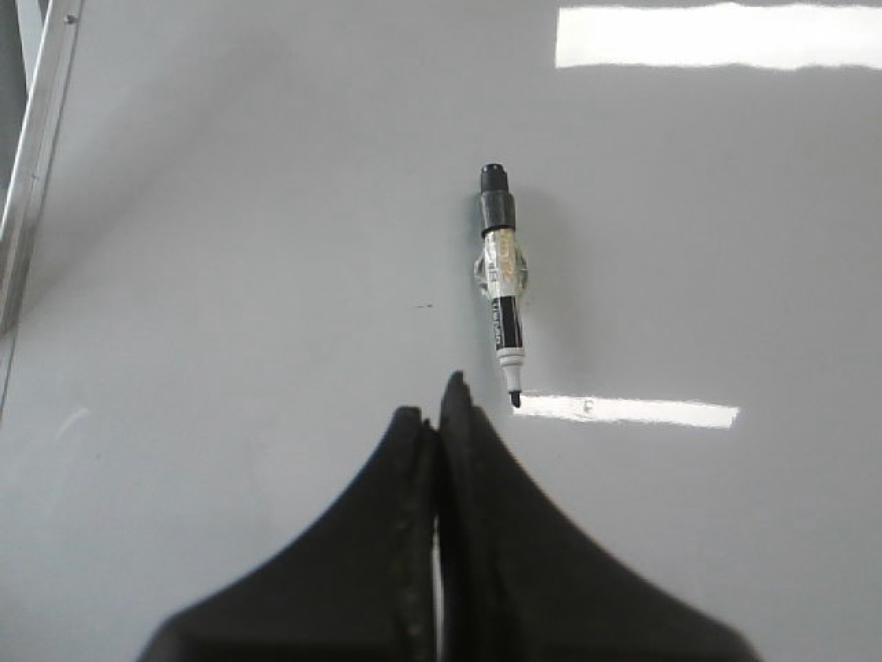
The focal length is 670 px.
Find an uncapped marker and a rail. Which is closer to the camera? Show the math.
Uncapped marker: at (499, 283), depth ≈ 36.3 cm
Rail: at (31, 166), depth ≈ 41.4 cm
Depths: 36.3 < 41.4
Answer: uncapped marker
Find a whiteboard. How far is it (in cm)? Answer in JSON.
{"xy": [250, 248], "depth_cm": 40.0}
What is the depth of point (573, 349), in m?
0.378
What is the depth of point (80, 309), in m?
0.394
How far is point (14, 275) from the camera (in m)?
0.398
